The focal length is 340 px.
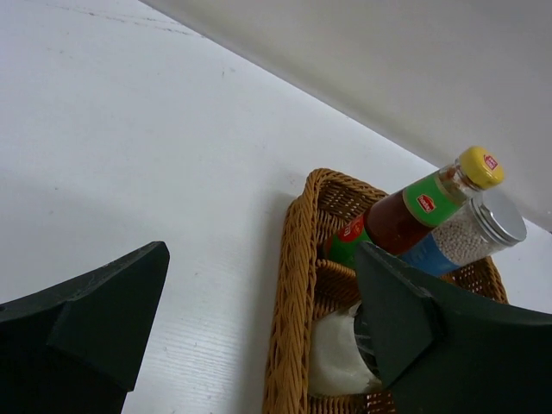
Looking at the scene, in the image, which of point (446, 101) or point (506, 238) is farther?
point (446, 101)

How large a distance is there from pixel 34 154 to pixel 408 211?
325mm

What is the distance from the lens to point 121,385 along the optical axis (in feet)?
0.345

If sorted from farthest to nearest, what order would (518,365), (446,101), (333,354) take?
(446,101)
(333,354)
(518,365)

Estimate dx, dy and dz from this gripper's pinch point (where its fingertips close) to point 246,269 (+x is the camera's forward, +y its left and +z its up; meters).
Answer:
(0.182, 0.018, -0.040)

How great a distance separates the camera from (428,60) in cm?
52.2

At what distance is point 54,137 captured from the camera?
308mm

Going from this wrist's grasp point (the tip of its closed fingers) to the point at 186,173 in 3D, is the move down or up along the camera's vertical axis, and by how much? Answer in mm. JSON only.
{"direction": "up", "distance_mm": 57}

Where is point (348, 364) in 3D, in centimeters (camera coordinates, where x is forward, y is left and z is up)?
(23.6, -5.5, -10.8)

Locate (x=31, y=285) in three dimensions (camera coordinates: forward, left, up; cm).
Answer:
(24.1, 17.3, -5.4)

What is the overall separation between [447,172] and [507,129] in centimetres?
46.3

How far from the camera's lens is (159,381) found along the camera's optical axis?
248 mm

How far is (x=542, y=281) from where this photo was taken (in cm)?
61.2

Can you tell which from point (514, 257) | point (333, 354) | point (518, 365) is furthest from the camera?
point (514, 257)

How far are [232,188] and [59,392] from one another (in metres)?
0.308

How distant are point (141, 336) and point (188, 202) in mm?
229

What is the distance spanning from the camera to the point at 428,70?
1.750 feet

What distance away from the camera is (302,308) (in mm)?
265

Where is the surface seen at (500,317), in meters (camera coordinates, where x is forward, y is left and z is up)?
(0.062, -0.043, -0.020)

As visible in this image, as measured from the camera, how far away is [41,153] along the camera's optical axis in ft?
0.967

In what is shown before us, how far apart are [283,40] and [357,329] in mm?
466

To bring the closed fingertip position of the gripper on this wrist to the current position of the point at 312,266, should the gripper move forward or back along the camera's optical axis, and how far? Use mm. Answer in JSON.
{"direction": "forward", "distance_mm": 146}

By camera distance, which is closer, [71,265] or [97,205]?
[71,265]

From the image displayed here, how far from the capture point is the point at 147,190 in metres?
0.325

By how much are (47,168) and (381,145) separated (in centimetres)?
49.7

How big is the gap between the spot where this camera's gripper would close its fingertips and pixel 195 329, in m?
0.163
